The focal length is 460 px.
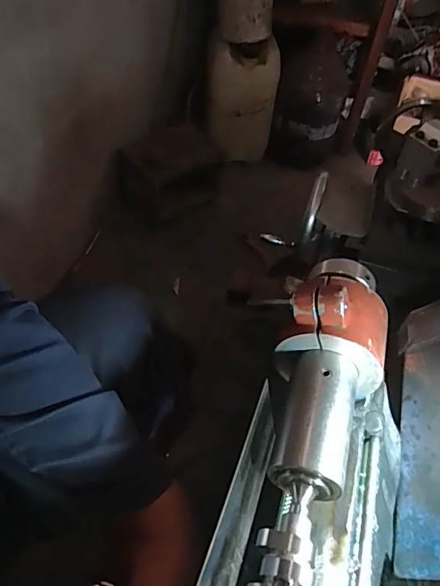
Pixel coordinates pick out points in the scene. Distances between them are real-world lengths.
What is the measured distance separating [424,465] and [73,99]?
1284 mm

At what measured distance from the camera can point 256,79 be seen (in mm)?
1410

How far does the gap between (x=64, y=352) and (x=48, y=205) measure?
939mm

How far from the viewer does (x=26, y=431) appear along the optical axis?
33.6 centimetres

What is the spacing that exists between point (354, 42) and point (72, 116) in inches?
37.80

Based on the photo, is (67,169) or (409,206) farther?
(67,169)

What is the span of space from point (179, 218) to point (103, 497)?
51.96 inches

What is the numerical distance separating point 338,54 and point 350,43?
0.049 m

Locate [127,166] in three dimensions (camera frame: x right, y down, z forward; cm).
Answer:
(-29.5, -40.4, 143.5)

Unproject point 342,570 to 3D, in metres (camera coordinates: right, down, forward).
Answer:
(0.078, 0.177, 0.301)

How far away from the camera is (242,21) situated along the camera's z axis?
1368mm

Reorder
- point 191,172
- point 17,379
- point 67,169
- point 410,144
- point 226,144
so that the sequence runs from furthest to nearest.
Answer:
point 226,144, point 191,172, point 67,169, point 410,144, point 17,379

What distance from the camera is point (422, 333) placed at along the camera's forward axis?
0.537 metres

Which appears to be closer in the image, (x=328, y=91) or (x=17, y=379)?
(x=17, y=379)

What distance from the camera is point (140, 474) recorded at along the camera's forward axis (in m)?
0.327

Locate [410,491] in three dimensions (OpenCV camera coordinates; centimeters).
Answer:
(17.8, 18.5, 44.0)

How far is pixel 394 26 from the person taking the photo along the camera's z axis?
201.9 centimetres

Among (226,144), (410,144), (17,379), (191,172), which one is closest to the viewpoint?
(17,379)

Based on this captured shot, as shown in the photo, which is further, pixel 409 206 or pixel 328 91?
pixel 328 91

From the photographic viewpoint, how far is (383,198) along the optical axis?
0.606 metres

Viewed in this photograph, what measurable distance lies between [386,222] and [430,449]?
0.962ft

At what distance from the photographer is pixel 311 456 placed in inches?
11.52

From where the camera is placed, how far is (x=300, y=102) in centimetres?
158.3
